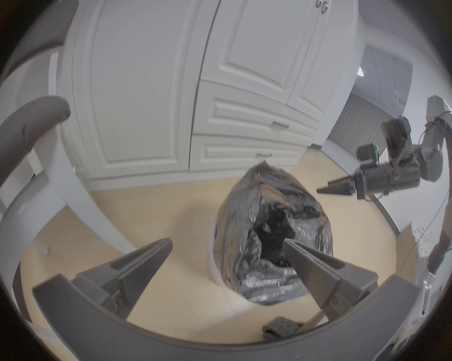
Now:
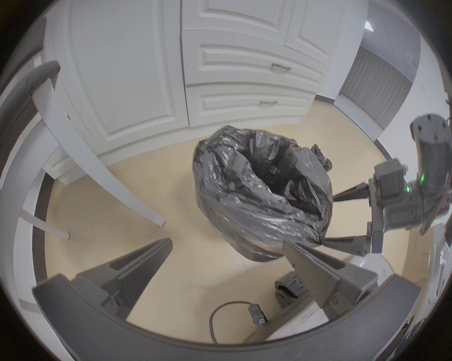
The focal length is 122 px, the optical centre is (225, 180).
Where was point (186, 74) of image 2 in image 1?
[195, 123]
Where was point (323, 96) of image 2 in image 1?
[312, 142]
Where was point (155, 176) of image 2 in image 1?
[148, 214]
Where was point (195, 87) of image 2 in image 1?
[201, 136]
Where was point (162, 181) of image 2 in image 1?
[155, 221]
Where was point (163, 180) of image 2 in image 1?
[156, 220]
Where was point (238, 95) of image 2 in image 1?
[238, 147]
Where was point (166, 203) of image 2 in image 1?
hidden
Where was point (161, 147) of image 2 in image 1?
[157, 185]
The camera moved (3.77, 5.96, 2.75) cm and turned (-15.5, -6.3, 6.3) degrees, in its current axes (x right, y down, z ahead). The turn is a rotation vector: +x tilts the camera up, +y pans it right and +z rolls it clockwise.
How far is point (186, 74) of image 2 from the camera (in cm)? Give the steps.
Same point in image 1: (195, 123)
Lens distortion: too large to triangulate
Depth by eye: about 31.0 cm
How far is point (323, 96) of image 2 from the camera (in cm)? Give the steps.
Same point in image 1: (312, 142)
Lens distortion: too large to triangulate
Depth by eye: about 128.5 cm
